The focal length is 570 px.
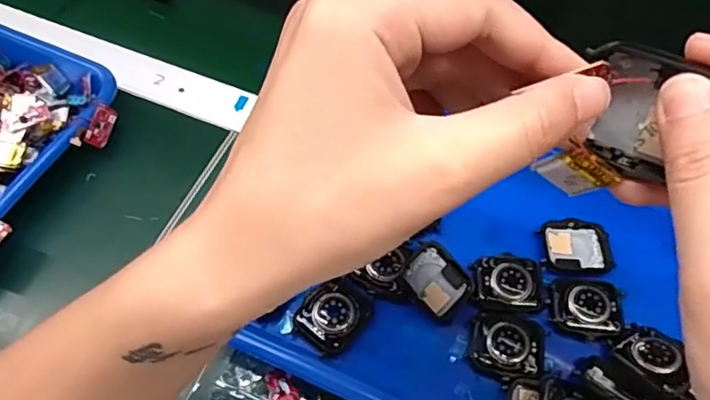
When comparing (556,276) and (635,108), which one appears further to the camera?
(556,276)

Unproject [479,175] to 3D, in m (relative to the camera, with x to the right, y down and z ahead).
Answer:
(0.031, -0.006, 0.143)

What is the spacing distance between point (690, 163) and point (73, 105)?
1.280ft

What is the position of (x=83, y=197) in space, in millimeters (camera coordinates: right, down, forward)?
(-196, -2, 412)

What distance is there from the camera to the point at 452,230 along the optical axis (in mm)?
377

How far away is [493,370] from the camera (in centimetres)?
32.0

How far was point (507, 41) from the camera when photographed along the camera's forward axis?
0.156 metres

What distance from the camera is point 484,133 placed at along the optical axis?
143 mm

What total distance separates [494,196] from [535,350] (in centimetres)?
10.4

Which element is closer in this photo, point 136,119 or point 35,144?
point 35,144

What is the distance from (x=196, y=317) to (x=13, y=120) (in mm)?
314

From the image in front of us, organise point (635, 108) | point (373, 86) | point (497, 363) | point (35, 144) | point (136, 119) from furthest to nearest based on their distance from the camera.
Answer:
point (136, 119)
point (35, 144)
point (497, 363)
point (635, 108)
point (373, 86)

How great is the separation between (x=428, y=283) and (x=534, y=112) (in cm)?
21.6

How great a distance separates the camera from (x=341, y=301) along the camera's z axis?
33.5 centimetres

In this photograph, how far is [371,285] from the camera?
0.347m

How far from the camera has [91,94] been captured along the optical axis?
0.413m

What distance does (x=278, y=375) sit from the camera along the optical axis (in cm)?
33.1

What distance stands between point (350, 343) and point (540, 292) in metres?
0.120

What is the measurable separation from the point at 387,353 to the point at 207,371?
10.5cm

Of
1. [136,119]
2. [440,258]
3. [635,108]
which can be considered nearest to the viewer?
[635,108]

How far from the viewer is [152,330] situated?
167 millimetres

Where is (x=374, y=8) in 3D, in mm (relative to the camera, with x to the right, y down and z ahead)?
(5, -47, 139)
